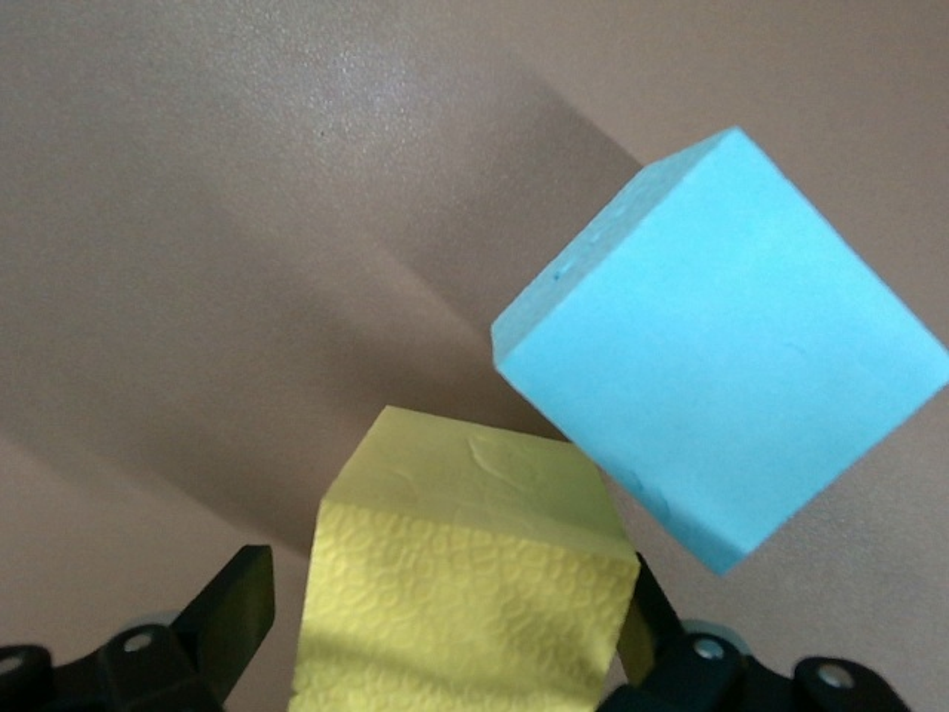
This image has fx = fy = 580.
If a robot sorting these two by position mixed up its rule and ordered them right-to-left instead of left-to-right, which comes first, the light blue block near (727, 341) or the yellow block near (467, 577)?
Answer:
the light blue block
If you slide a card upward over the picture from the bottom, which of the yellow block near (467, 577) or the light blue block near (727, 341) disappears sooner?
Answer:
the yellow block
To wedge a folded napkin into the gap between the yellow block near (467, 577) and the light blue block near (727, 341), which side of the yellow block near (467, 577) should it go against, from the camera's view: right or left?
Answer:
right
